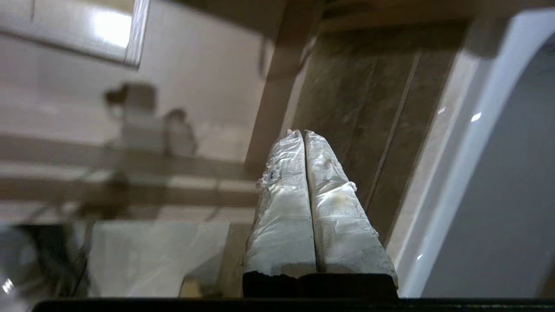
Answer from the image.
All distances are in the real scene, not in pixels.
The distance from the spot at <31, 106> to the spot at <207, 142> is 259 mm.
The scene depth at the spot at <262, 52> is 501 mm.
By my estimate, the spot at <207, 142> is 507 mm from the camera.
